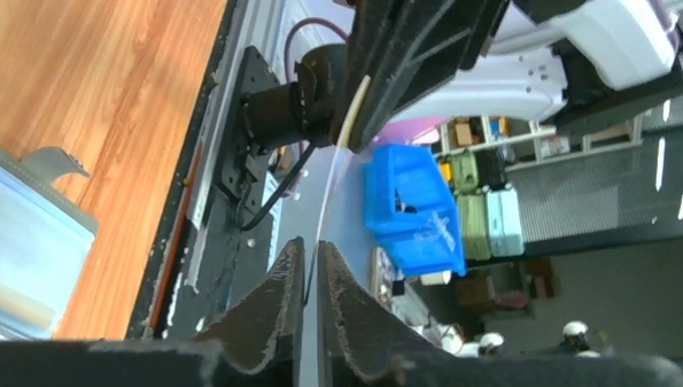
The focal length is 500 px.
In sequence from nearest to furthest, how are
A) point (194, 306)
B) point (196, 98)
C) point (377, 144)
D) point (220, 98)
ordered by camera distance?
1. point (194, 306)
2. point (196, 98)
3. point (220, 98)
4. point (377, 144)

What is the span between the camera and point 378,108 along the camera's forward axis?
183mm

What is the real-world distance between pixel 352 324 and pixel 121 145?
32.3cm

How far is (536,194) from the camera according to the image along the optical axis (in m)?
4.636

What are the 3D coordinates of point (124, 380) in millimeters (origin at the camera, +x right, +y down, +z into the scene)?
(-14, 12, 32)

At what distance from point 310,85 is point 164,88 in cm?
13.3

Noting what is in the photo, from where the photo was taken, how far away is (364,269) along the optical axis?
30.82 inches

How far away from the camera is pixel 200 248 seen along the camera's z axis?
41.7 cm

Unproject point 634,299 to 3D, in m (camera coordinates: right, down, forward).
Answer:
(2.477, 0.896, 4.324)

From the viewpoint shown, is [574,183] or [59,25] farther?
[574,183]

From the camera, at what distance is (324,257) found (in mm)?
124

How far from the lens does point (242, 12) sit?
0.579 metres

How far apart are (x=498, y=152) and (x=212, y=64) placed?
4.412 meters

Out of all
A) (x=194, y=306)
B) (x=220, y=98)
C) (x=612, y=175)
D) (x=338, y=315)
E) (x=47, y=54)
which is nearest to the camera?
(x=338, y=315)

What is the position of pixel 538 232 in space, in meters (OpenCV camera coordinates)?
(1.738, 0.345, 4.480)

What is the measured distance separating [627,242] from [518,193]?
962 mm

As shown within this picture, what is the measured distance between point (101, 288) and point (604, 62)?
433 mm

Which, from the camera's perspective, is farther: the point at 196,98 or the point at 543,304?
the point at 543,304

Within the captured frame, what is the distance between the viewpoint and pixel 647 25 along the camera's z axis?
39.4 centimetres

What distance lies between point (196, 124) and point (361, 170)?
17.46 inches

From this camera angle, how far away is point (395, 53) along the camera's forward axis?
0.589 ft

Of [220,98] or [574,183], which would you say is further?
[574,183]

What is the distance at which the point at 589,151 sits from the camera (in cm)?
467.8
